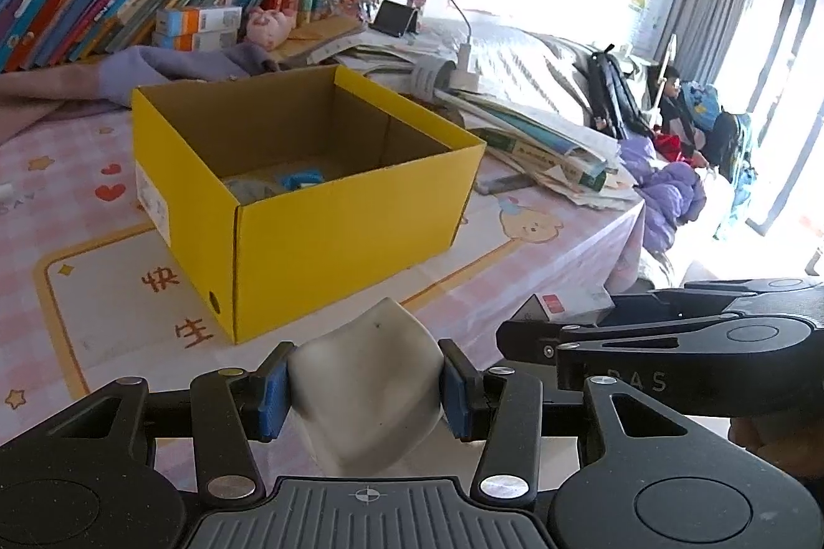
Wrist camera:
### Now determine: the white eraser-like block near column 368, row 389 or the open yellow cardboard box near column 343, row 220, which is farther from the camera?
open yellow cardboard box

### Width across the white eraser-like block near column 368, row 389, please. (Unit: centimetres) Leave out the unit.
4.3

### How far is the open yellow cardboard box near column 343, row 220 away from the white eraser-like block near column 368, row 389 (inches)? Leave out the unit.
8.1

